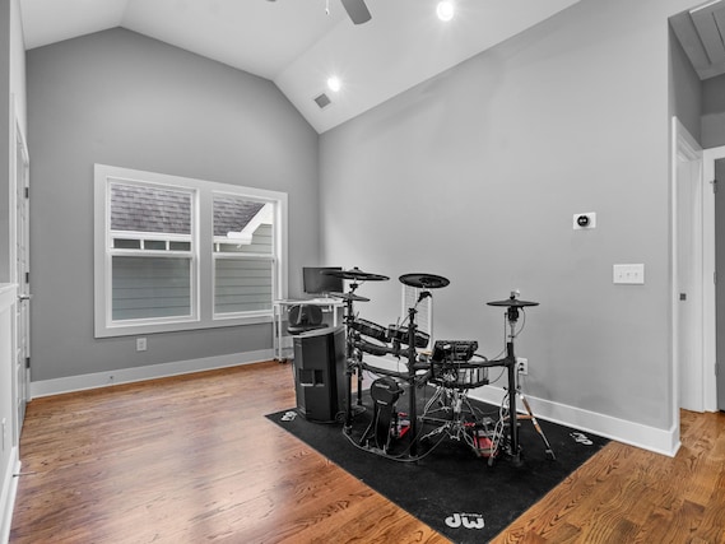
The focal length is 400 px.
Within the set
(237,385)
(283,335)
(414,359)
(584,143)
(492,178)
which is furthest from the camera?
(283,335)

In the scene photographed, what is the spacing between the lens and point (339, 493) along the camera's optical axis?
6.72 ft

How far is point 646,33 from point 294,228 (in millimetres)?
4146

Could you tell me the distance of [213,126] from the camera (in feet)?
15.5

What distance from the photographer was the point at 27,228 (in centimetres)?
362

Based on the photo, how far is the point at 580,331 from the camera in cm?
284

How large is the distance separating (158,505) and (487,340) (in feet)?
8.59

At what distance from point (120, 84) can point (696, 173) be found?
17.9ft

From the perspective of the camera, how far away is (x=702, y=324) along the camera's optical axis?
3152 mm

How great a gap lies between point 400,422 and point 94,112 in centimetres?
411

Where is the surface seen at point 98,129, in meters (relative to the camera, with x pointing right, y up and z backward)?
(-2.62, 1.42, -4.03)

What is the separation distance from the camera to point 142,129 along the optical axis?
428cm

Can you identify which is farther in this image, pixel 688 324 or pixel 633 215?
pixel 688 324

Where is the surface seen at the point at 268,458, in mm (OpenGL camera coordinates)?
(-580, -1152, -2471)

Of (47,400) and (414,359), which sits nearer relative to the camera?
(414,359)

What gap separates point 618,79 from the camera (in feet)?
8.67

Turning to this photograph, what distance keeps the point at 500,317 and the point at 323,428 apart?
171 centimetres

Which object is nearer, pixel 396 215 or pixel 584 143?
pixel 584 143

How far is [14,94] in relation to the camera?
2.41 metres

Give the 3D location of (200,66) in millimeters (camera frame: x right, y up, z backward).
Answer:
(-1868, 2379, -4658)

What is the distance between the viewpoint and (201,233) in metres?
4.67

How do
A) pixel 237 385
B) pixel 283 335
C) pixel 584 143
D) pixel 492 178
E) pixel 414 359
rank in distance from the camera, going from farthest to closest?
pixel 283 335
pixel 237 385
pixel 492 178
pixel 584 143
pixel 414 359

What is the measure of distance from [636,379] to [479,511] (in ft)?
4.98
